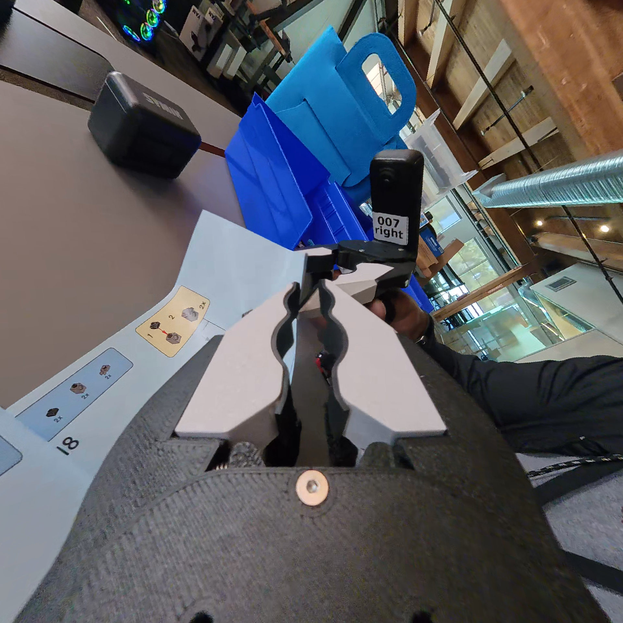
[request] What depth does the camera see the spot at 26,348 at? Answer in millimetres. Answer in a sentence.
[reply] The spot at 26,348 has a depth from the camera of 130 millimeters.
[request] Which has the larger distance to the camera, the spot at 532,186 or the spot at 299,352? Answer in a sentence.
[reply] Given the spot at 532,186 and the spot at 299,352, the farther one from the lens is the spot at 532,186.
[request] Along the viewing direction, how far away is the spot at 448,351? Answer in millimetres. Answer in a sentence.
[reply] The range from the camera to the spot at 448,351 is 432 millimeters.
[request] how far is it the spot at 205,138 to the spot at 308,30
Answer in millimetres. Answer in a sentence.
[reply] The Euclidean distance from the spot at 205,138 to the spot at 308,30 measures 6609 millimeters.
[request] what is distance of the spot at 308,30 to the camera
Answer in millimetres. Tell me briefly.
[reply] The spot at 308,30 sits 4841 millimeters from the camera.
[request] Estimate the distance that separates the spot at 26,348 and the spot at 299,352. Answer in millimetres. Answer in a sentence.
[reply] The real-world distance between the spot at 26,348 and the spot at 299,352 is approximately 223 millimeters.
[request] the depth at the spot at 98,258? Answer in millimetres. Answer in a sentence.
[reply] As far as I can tell, the spot at 98,258 is 183 millimeters from the camera.
